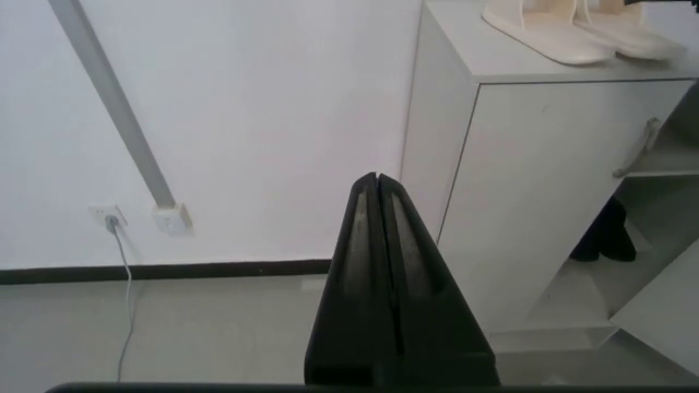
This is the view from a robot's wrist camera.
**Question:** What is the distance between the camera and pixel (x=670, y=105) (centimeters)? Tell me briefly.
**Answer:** From the lens, pixel (x=670, y=105) is about 35.7cm away.

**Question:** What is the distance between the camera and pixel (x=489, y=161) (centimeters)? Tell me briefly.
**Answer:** From the lens, pixel (x=489, y=161) is about 38.6cm away.

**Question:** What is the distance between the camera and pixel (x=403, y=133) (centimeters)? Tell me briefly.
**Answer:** From the lens, pixel (x=403, y=133) is about 64.7cm away.

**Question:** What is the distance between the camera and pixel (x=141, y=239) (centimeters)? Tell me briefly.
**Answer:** From the lens, pixel (x=141, y=239) is about 81.0cm away.

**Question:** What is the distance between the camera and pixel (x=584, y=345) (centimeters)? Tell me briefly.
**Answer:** From the lens, pixel (x=584, y=345) is about 80.3cm away.

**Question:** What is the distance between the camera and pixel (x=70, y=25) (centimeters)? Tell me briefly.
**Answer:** From the lens, pixel (x=70, y=25) is about 48.9cm away.

